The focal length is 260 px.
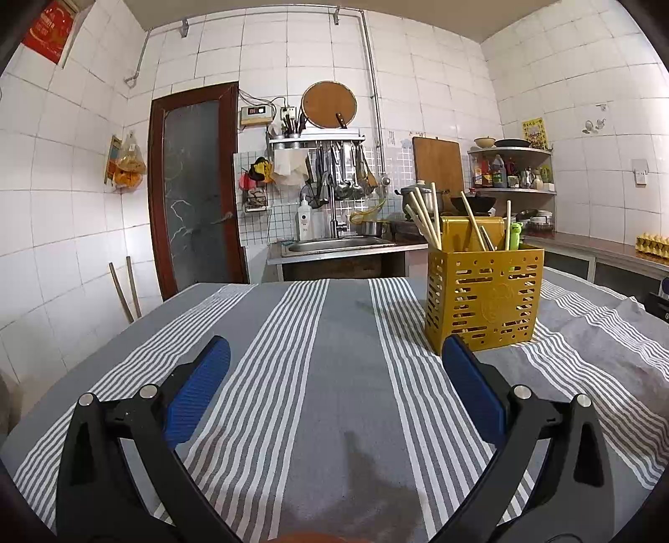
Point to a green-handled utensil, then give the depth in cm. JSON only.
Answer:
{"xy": [515, 236], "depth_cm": 31.2}

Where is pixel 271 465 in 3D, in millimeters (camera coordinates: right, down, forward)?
(-47, 152, 149)

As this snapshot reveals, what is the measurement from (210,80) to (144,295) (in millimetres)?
1567

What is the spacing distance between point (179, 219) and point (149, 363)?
1.478 metres

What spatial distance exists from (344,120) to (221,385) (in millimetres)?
1694

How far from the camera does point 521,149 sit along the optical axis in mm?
1415

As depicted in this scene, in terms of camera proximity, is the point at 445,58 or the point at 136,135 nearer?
the point at 136,135

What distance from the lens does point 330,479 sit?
0.137 metres

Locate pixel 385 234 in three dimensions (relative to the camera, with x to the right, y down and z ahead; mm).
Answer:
(320, -203, 1589)

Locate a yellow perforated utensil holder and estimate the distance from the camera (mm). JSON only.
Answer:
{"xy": [483, 301], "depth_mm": 271}

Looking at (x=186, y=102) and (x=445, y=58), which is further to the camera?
(x=445, y=58)

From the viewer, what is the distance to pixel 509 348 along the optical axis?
26.8cm

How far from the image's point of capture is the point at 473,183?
1793 millimetres

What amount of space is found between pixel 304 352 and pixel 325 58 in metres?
1.937

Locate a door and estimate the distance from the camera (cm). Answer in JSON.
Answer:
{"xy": [197, 188], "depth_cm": 144.0}

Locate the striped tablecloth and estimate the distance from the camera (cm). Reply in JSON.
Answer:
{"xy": [335, 334], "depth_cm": 36.4}

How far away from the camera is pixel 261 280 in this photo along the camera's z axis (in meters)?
1.624

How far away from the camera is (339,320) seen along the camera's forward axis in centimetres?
40.7

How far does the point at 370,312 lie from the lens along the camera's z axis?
1.422 ft

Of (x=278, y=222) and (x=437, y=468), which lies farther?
(x=278, y=222)

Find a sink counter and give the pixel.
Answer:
(339,247)

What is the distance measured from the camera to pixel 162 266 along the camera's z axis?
1474mm
